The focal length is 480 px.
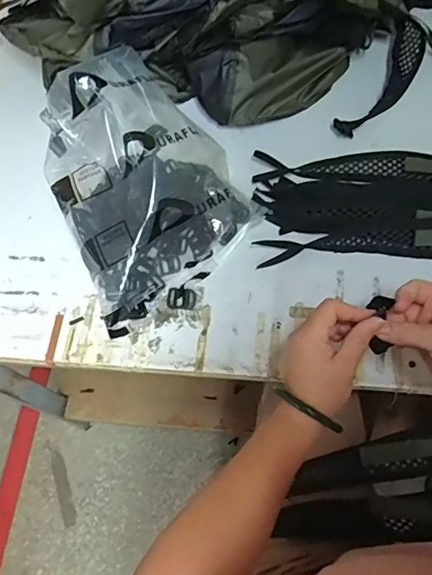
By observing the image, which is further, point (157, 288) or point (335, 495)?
point (157, 288)

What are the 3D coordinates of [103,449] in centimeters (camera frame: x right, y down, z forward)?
(-29.4, 42.6, 125.9)

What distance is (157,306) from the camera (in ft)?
2.004

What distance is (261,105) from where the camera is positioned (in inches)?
27.33

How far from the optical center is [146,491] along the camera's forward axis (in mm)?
1211

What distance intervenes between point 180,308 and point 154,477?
776 mm

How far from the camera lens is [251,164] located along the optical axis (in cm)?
70.2

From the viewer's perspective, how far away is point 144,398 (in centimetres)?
112.9

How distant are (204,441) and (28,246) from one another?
0.761 metres

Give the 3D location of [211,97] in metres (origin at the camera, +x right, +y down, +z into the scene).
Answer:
(-0.006, -0.275, 0.688)

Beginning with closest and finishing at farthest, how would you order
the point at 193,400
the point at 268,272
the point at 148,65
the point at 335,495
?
the point at 335,495 → the point at 268,272 → the point at 148,65 → the point at 193,400

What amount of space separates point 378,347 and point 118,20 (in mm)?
523

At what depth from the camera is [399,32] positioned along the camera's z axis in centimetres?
71.1

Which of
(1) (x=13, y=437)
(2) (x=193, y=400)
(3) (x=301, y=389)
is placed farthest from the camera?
(1) (x=13, y=437)

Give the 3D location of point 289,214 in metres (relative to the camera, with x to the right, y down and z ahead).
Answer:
(0.098, -0.098, 0.643)

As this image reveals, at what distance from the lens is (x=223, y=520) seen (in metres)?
0.385

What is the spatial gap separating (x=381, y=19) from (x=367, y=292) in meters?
0.422

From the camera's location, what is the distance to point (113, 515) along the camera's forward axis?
1.192 meters

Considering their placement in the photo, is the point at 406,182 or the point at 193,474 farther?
the point at 193,474

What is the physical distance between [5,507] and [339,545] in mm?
1005

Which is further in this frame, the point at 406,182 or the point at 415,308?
the point at 406,182

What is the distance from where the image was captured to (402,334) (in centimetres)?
44.1

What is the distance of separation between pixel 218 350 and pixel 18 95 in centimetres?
54.2
